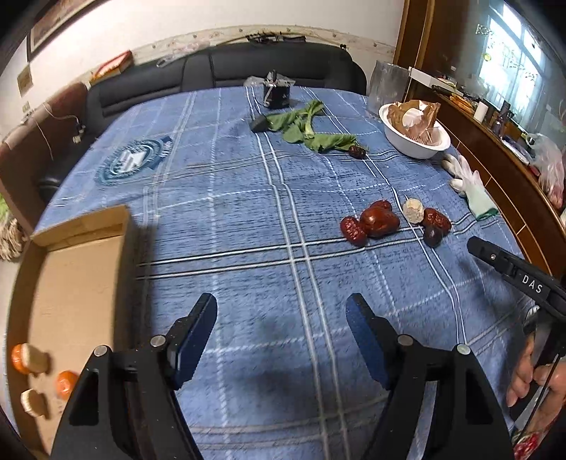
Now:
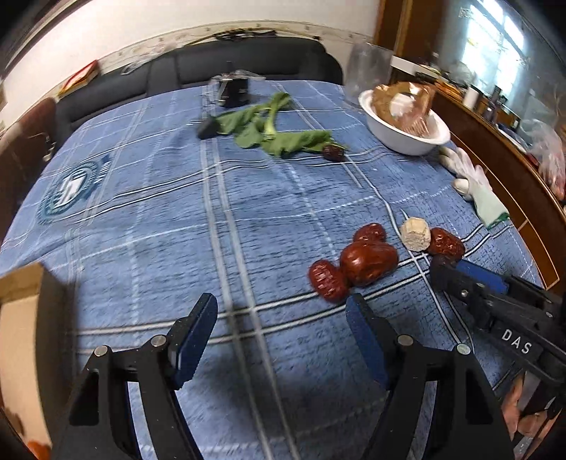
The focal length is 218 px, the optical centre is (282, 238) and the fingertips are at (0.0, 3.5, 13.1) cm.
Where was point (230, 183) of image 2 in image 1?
[284, 165]
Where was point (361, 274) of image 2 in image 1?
[374, 226]
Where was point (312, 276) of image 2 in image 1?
[342, 225]
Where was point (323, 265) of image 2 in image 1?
[350, 218]
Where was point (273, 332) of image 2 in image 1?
[316, 259]
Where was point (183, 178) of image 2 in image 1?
[245, 159]
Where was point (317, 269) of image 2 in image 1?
[346, 221]
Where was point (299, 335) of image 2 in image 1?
[334, 263]
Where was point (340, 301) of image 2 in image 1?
[360, 244]
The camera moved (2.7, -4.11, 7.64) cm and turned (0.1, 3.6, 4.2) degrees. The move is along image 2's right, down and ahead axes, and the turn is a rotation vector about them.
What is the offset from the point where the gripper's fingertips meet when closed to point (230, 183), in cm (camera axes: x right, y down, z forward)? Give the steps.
In image 1: (284, 165)
Lens distortion: small
With the camera's turn undone = (284, 165) rotated by (-0.1, -3.6, -4.2) degrees = (265, 166)
Disparity in x = 265 − 230 = 35 px
Pixels from centre = 265 − 282 = -17 px
Depth = (focal length × move right − pixels from centre × move ahead) / disparity = (218 × 2.7 − (-17) × 7.64) / 35 = (588.6 − (-129.88)) / 35 = 718.48 / 35 = 20.5 cm
Right of the camera ≈ -5.1 cm
Down from the camera ≈ -5.4 cm
Offset = (right, down, depth) − fingertips = (-5.1, -5.4, 20.5) − (0.0, 3.5, 13.1) = (-5.1, -8.9, 7.4) cm
Is that point where the fingertips would close? no
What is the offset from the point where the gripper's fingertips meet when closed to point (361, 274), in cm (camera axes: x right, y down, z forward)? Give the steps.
In image 1: (374, 226)
Lens distortion: too large to triangulate
Depth by eye ≈ 13.3 cm
Right of the camera ≈ 5.1 cm
Down from the camera ≈ 2.3 cm
Offset = (right, down, depth) − fingertips = (5.1, 2.3, 13.3) − (0.0, 3.5, 13.1) = (5.1, -1.2, 0.2) cm
Is that point where the fingertips would close? no
